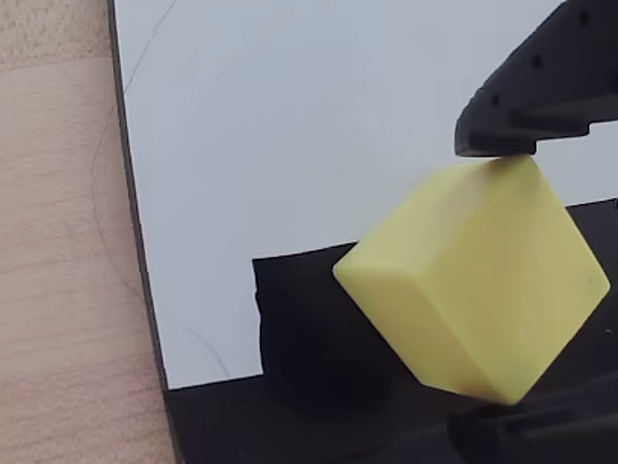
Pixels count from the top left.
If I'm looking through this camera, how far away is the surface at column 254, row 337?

5.7 inches.

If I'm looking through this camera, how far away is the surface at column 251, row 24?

6.1 inches.

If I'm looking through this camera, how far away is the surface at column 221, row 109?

5.9 inches.

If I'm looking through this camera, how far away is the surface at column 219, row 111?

5.9 inches.

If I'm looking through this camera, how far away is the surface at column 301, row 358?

5.9 inches.

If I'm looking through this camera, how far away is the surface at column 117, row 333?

5.4 inches.

